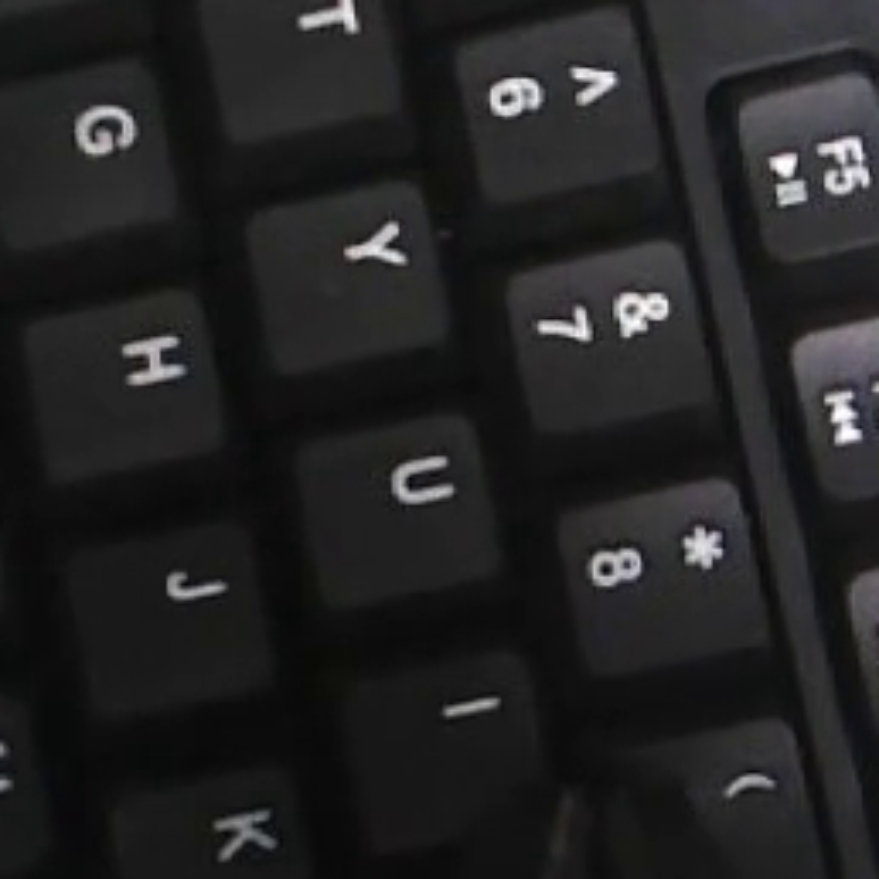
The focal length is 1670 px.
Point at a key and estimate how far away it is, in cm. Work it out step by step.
Location: (124, 393)
Edge pixels: (35, 408), (215, 372)
Apparent size = sqrt((215 - 35)^2 + (408 - 372)^2) = 184 px
True size: about 1.4 cm
Depth = focal length * true size / apparent size = 1670 * 1.4 / 184 = 12.7 cm
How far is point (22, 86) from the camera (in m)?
0.133
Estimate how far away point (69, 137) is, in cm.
13.3
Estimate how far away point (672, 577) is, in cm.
12.7
